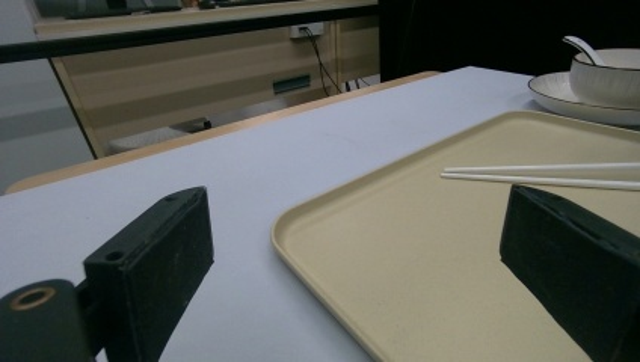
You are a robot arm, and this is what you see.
Input: Estimate the camera's range to the point at x=276, y=239. Measure in cm. Reply in plain English.
Output: 23.4 centimeters, roughly.
Input: In this photo, does the point at x=195, y=300 lie less than 40 centimeters from the point the shot was taken from? (yes/no)
Output: Yes.
Input: Can you tell how far the point at x=206, y=76 is from the camera, in cm? Reply in plain English.
Output: It's roughly 132.9 centimeters from the lens.
Input: Depth estimate for the point at x=129, y=261, please. Measure in cm. Reply in plain English.
Output: About 6.1 centimeters.
Input: Would the point at x=246, y=59 be farther from the viewpoint than the point at x=430, y=252? (yes/no)
Output: Yes.
Input: Guess how far the point at x=471, y=61 is from the lens. Measure in cm. Reply in plain English.
Output: About 108.1 centimeters.
Input: how far away is the point at x=246, y=59 from the point at x=195, y=300
Measure in cm. Reply in plain English.
Output: About 134.2 centimeters, straight-line.
